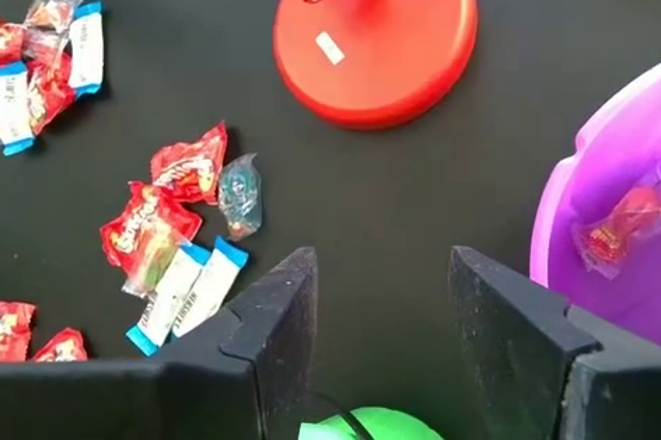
1. Scanning the photo from right to left, which object comes up first: the red candy at pixel 63,349 or the red sweet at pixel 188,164?
the red sweet
2. After the red candy at pixel 63,349 and the red sweet trade places, the red candy at pixel 63,349 ends up on which side of where it started in the image, right or left?
right
